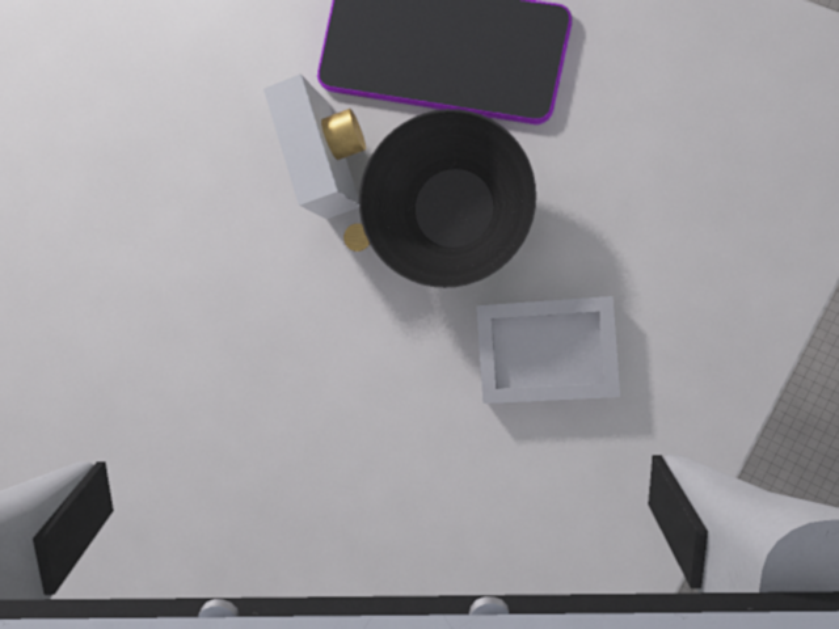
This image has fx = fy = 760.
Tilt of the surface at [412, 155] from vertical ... 38°
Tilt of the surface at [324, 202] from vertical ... 1°
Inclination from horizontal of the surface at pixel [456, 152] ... 51°
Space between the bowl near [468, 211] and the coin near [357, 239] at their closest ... 2.8 centimeters
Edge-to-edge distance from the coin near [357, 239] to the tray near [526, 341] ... 8.3 centimeters
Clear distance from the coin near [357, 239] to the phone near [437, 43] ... 8.2 centimeters
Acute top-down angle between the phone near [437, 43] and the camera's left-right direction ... 12°
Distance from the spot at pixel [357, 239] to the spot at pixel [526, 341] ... 12.9 centimeters
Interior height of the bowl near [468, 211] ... 3.5 centimeters
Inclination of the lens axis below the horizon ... 79°
